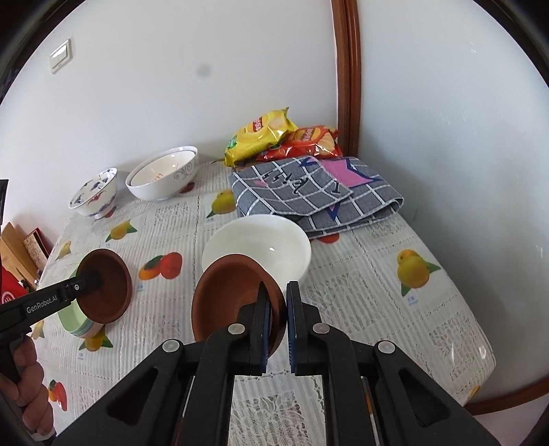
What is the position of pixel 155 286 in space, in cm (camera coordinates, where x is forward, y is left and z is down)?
(27.1, 18.5, 7.9)

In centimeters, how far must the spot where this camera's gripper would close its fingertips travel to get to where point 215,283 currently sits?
4.1

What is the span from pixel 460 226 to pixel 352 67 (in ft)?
1.618

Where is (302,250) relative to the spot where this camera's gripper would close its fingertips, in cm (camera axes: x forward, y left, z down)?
(10.6, -2.5, -1.8)

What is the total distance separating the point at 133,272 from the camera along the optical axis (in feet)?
0.953

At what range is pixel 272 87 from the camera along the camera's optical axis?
477mm

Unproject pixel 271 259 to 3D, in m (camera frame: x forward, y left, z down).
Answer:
(0.261, 0.009, 0.032)

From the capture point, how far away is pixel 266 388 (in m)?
0.174

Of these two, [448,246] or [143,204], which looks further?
[143,204]

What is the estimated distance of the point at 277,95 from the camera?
49.8cm

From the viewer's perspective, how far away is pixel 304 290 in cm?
25.7

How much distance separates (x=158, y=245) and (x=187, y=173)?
16.9 centimetres

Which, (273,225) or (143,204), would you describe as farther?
(143,204)

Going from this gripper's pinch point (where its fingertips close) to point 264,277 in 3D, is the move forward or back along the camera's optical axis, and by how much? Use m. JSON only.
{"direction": "back", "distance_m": 0.018}

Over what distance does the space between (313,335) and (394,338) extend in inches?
7.44

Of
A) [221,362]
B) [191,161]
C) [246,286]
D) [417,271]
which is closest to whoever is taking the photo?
[221,362]

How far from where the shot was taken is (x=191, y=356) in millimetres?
63

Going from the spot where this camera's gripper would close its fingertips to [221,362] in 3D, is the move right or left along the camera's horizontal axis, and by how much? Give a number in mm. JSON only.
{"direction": "left", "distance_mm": 19}

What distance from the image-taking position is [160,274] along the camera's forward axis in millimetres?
288

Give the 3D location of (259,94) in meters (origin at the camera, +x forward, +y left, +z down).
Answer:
(0.484, 0.054, -0.380)

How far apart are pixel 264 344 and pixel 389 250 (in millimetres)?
272

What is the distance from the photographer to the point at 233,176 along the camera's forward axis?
0.378 m

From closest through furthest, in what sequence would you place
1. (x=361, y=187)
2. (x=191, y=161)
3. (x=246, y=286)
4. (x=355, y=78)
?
(x=246, y=286) < (x=361, y=187) < (x=191, y=161) < (x=355, y=78)

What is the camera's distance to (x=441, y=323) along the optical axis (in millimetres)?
191

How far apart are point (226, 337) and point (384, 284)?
240 mm

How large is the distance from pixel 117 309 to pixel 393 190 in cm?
39.0
